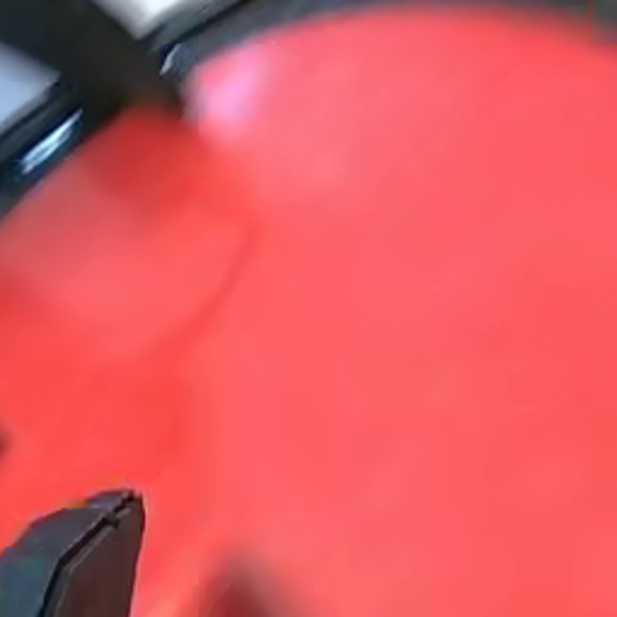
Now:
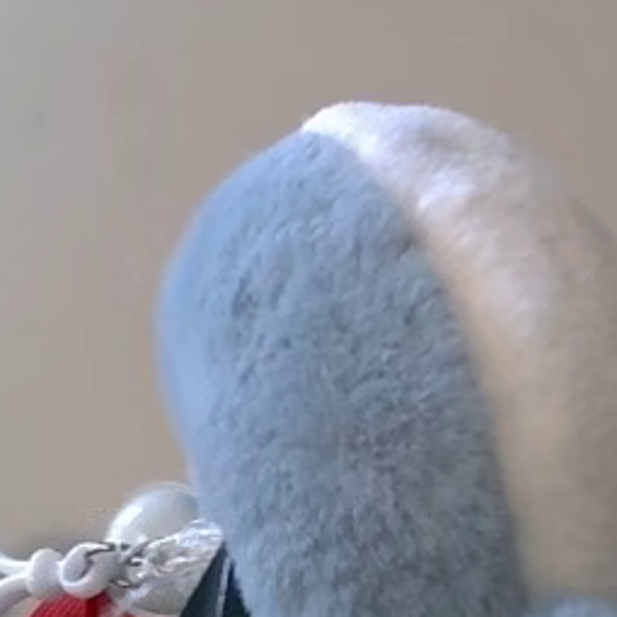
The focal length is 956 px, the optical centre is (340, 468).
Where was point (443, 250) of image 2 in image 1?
out of view
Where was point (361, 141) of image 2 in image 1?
out of view
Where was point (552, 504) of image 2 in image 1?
out of view
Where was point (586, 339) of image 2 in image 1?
out of view
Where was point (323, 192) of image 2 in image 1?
out of view
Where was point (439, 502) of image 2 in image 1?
out of view
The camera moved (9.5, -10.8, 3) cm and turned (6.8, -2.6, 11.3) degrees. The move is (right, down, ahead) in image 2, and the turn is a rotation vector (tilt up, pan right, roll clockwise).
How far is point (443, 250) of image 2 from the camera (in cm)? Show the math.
Same point in image 1: out of view, so can't triangulate
Depth ≈ 8.9 cm
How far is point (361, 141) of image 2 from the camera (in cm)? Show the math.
Same point in image 1: out of view, so can't triangulate
Depth ≈ 9.9 cm
